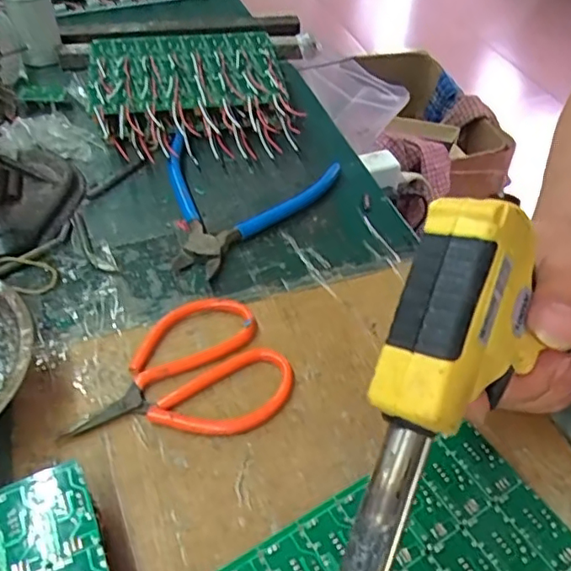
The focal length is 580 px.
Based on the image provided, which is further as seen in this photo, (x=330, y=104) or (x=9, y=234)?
(x=330, y=104)

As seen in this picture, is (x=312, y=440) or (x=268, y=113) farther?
(x=268, y=113)

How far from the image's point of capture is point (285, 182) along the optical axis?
1.408 ft

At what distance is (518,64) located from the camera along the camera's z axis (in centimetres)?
243.3

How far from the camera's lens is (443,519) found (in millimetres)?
248

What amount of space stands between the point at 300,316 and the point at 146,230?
127 millimetres

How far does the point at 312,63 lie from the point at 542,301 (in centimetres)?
38.1

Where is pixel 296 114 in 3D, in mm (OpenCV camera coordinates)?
(8, -132, 445)

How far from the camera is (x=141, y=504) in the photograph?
0.263m

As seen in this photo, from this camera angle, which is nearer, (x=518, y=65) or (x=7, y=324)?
(x=7, y=324)

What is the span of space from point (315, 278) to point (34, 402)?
0.175 metres

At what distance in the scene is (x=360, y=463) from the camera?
11.06 inches

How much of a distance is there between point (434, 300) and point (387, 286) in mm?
164

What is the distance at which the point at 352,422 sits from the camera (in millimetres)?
296

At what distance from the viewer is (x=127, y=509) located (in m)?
0.261

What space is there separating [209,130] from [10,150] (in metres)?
0.147

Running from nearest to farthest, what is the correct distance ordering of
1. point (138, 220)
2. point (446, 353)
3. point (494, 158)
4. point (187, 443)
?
1. point (446, 353)
2. point (187, 443)
3. point (138, 220)
4. point (494, 158)

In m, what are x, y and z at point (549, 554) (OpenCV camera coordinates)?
(0.110, 0.112, 0.240)

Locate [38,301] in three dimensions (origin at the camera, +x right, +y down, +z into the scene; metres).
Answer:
(-0.148, 0.010, 0.346)

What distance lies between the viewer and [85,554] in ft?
0.725

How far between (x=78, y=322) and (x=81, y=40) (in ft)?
1.117

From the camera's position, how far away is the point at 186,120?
1.449 ft

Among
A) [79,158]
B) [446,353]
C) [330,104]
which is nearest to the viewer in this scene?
[446,353]
